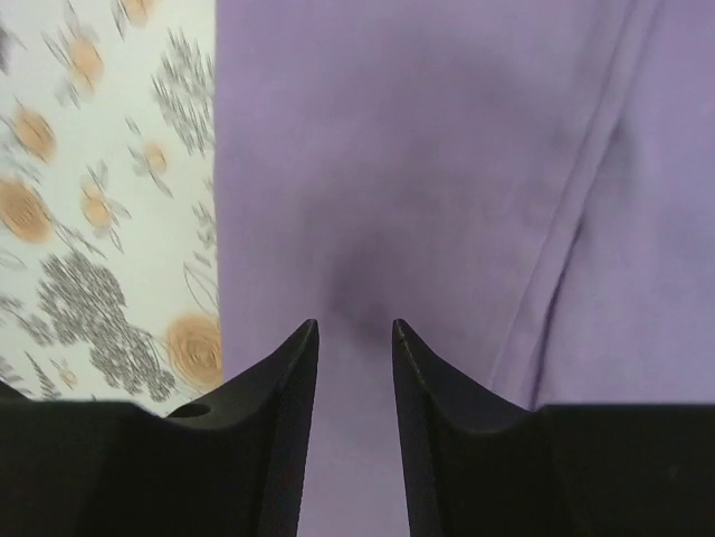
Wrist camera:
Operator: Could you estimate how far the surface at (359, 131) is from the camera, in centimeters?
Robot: Around 14.4 centimeters.
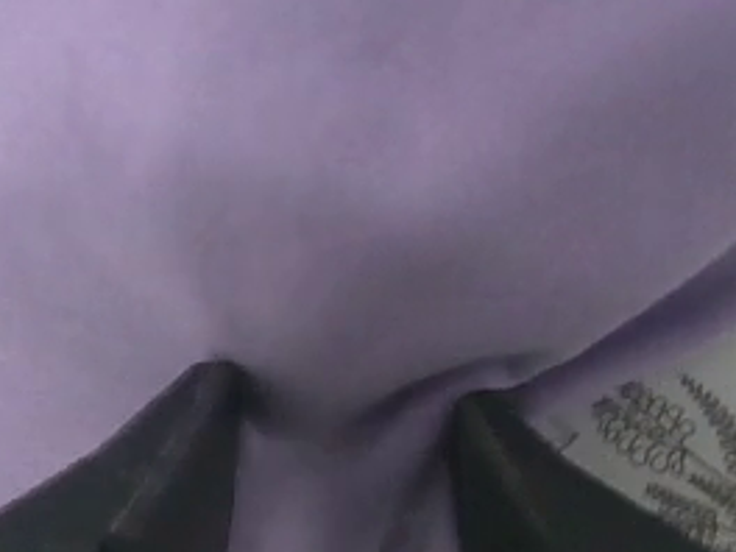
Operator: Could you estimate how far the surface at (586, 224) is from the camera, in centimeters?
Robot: Around 12.7 centimeters.
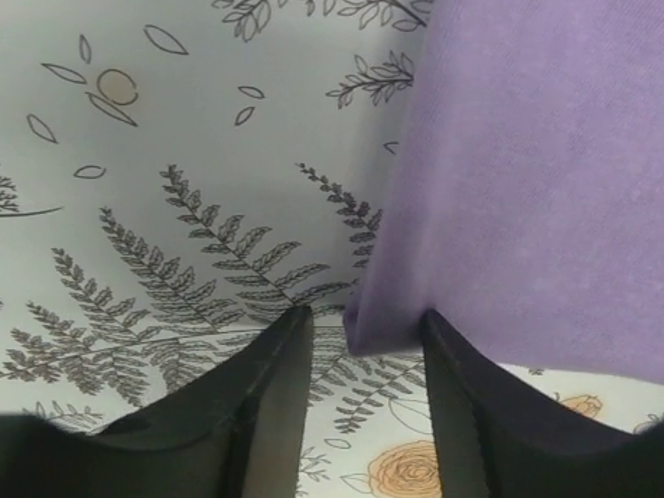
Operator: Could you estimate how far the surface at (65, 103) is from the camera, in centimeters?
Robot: Around 11.5 centimeters.
